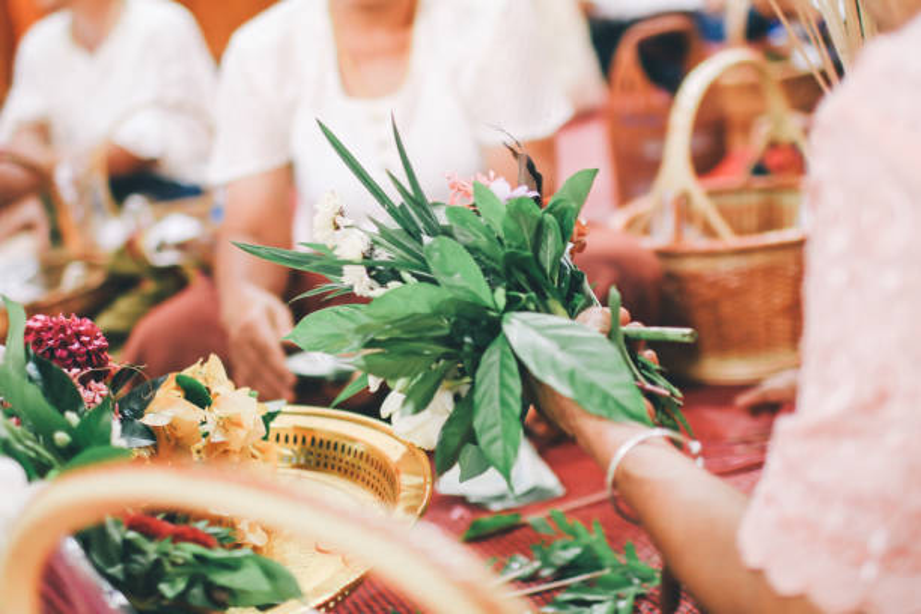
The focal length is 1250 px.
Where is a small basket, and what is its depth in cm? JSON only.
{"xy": [727, 244], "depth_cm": 160.7}
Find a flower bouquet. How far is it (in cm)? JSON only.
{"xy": [470, 313], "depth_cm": 92.8}
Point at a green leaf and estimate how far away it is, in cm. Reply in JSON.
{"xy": [577, 364], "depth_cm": 89.0}
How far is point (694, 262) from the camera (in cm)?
162.7
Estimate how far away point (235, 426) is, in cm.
101.7
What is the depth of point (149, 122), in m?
2.20
